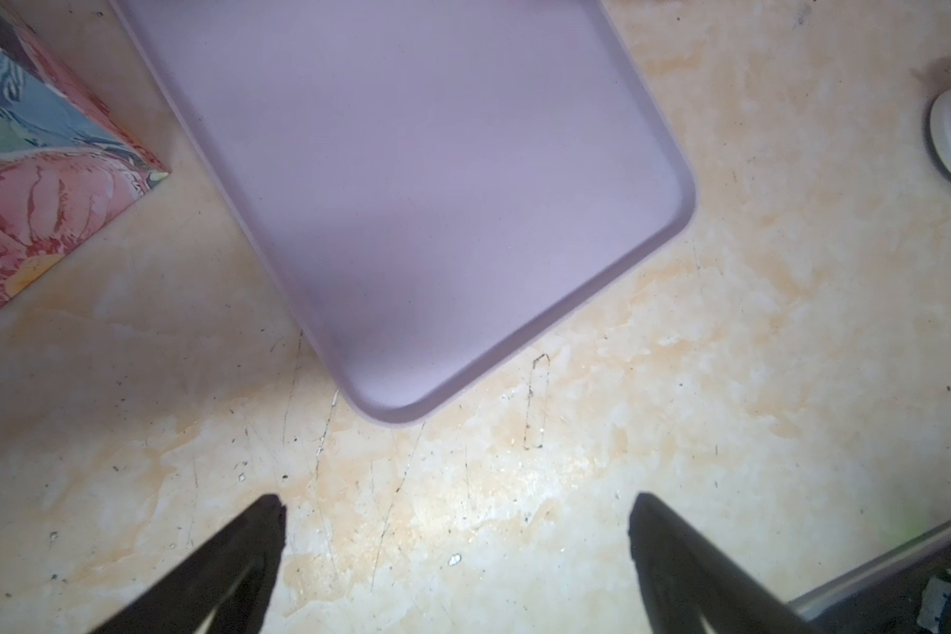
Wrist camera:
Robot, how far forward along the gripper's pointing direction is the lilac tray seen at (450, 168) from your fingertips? ~18.0 centimeters
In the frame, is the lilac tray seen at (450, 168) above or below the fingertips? Above
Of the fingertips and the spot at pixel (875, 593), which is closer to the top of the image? The fingertips
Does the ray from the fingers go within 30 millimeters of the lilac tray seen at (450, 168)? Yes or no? No
